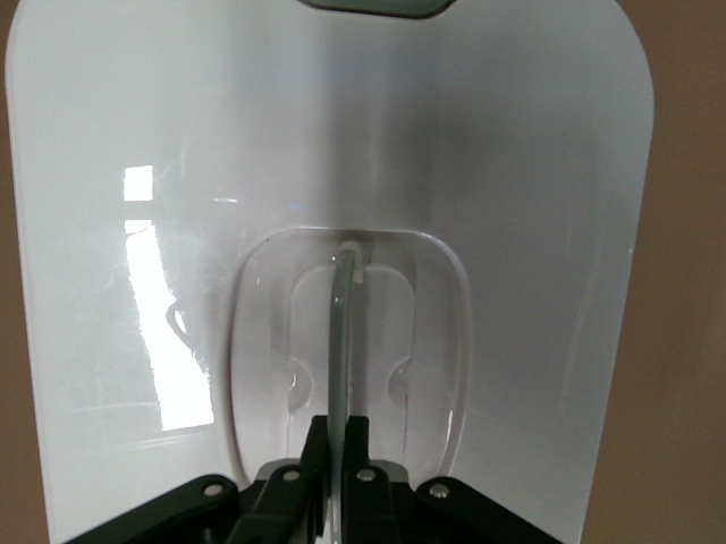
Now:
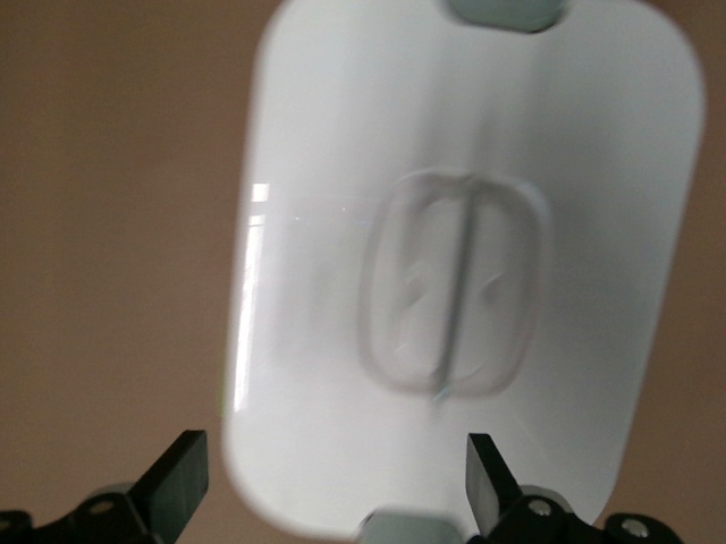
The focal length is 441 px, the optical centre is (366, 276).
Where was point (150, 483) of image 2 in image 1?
on the gripper
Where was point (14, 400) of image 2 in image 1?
out of view
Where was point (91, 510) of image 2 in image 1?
on the gripper
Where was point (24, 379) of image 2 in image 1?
out of view
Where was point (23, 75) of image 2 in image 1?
out of view
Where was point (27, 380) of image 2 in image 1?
out of view
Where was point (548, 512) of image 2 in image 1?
on the gripper
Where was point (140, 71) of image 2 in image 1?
out of view
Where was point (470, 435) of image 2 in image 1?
on the gripper
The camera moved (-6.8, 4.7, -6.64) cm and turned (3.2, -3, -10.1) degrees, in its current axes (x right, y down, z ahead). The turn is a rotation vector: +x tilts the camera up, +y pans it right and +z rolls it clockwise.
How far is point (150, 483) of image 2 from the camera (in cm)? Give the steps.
In image 1: it moves with the camera, so can't triangulate
Depth ≈ 11.7 cm
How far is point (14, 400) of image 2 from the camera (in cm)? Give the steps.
In image 1: out of view, so can't triangulate
Depth ≈ 34.6 cm
